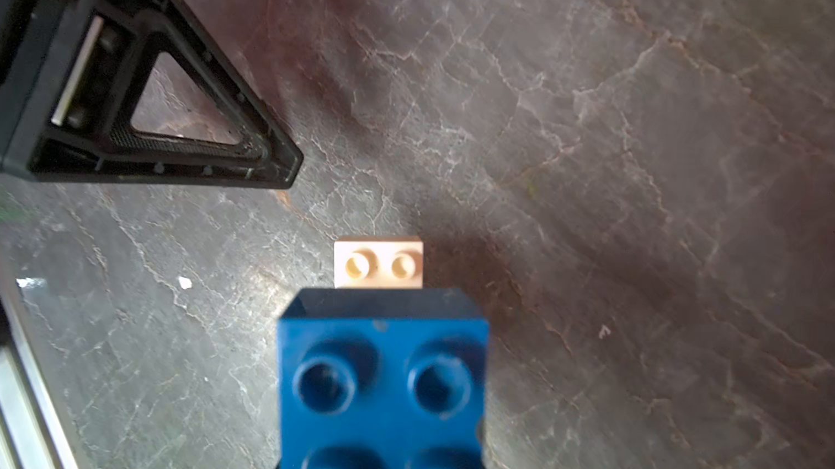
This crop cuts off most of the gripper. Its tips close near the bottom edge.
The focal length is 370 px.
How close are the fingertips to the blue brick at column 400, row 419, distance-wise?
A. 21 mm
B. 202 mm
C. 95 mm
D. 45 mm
D. 45 mm
